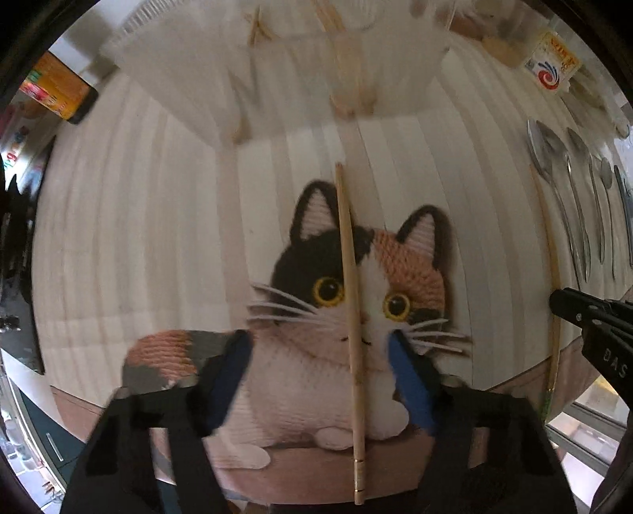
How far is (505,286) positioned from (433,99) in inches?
5.49

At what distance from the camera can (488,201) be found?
11.8 cm

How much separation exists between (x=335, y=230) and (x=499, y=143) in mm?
145

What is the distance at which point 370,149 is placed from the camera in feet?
0.41

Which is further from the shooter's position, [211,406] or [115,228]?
[115,228]

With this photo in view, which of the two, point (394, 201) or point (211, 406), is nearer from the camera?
point (211, 406)

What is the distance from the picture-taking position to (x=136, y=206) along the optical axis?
135 millimetres

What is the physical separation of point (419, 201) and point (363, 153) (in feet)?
0.14

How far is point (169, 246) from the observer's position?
0.13m

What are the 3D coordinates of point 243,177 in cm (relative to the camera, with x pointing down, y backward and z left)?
(-5.4, -13.0, 4.3)

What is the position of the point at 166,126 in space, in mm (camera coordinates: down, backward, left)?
(-116, -141, 121)

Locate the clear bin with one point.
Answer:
[277, 67]

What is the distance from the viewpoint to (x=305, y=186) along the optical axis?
127 mm

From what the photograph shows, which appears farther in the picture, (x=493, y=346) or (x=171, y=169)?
(x=171, y=169)

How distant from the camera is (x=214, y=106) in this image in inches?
5.48

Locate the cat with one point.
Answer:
(374, 290)

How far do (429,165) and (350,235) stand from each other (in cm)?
6.7

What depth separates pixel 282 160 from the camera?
0.423ft

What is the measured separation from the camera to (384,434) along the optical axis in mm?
110

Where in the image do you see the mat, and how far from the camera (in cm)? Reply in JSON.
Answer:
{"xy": [118, 221], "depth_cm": 13.6}
